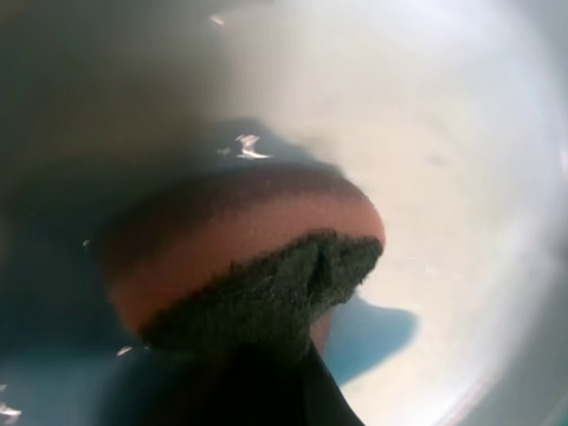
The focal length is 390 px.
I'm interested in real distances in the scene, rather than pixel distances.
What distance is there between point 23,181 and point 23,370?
1.59 inches

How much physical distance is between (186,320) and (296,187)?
3.7 centimetres

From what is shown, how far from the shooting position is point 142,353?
8.8 cm

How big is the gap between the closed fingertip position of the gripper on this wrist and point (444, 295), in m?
0.054

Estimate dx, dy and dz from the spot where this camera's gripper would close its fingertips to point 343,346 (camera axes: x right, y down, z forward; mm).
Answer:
(19, 3, 11)

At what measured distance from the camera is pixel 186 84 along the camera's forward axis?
7.0cm

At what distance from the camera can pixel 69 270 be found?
0.247ft

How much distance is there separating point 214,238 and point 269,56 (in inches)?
1.46

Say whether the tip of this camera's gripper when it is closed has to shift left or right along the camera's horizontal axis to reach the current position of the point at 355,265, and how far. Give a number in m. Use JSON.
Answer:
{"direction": "right", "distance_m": 0.020}

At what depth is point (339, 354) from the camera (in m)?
0.106

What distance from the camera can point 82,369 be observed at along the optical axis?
0.084m

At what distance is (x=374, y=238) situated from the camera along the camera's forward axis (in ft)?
0.312

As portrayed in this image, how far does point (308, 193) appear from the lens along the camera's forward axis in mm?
85

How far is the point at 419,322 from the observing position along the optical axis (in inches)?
4.46

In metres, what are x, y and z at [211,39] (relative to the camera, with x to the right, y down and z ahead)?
(-0.013, -0.031, 0.068)

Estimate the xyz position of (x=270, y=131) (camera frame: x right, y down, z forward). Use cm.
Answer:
(-0.3, -1.7, 7.9)

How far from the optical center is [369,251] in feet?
0.311

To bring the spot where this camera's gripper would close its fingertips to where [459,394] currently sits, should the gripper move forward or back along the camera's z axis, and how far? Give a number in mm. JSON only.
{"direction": "forward", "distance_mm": 45}

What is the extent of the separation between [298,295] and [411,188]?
3.9 centimetres

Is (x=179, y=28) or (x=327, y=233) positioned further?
(x=327, y=233)

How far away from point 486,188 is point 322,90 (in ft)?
0.187

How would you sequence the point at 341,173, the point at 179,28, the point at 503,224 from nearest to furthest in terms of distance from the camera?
the point at 179,28 < the point at 341,173 < the point at 503,224

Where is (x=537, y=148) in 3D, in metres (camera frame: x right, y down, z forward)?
(0.071, -0.018, 0.108)

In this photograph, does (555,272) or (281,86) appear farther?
(555,272)

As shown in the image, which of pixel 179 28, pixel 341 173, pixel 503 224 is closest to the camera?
pixel 179 28

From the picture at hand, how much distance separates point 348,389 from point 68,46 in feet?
0.359
